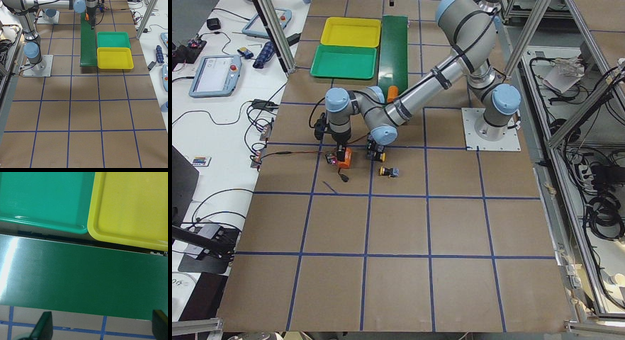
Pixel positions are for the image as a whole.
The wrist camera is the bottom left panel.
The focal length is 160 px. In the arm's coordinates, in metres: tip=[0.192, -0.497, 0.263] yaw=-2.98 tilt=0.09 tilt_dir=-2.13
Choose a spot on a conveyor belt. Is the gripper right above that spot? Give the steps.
Conveyor belt: at (81, 276)
Spot straight below the gripper: (89, 277)
Gap right in the image ≈ -0.018 m
Gap up in the image ≈ 0.003 m
Image right, in the arm's axes = (cos(yaw), sin(yaw)) = (cos(-2.98), sin(-2.98)) = (-0.987, -0.161)
Image up, in the arm's axes = (-sin(yaw), cos(yaw)) = (0.161, -0.987)
Move = gap right × image right + gap up × image up = -0.018 × (-0.987, -0.161) + 0.003 × (0.161, -0.987) = (0.018, 0.000) m
Goal = tip + move = (0.192, -0.497) + (0.018, 0.000) = (0.210, -0.497) m
Distance to move = √(0.018² + 0.000²) = 0.018 m
Lined up (within 0.02 m)? 0.018 < 0.02, so yes
